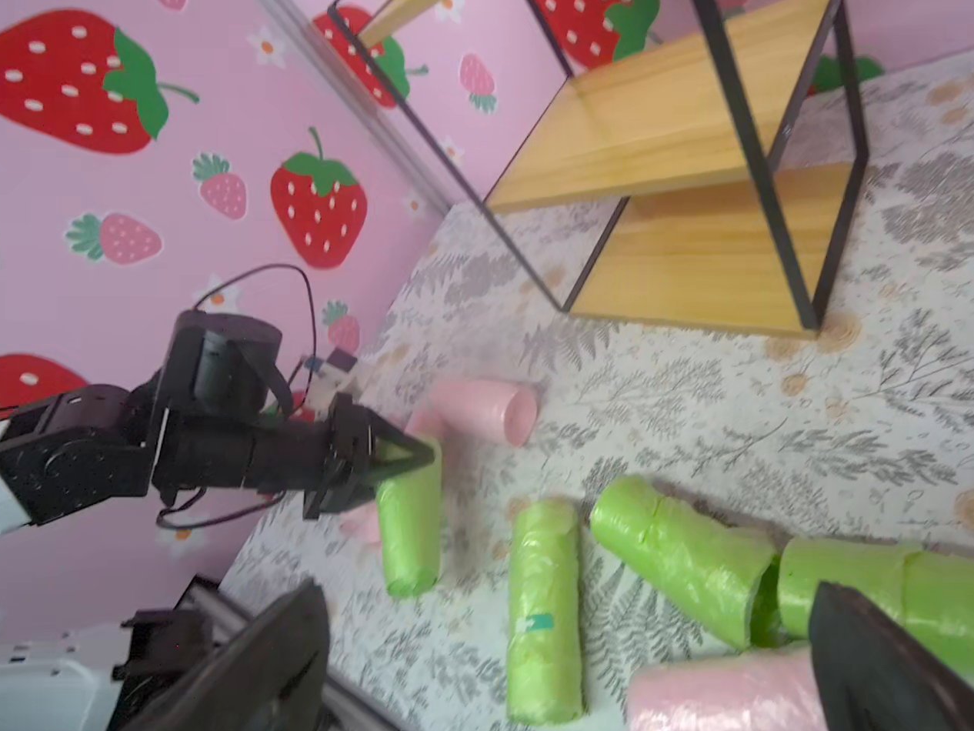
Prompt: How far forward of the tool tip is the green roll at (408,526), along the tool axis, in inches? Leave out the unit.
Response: 10.4

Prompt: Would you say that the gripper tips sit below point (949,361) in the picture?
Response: yes

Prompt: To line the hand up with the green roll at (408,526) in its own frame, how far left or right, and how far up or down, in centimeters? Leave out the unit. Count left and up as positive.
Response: (13.5, -25.2)

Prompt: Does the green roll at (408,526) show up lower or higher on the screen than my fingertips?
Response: higher

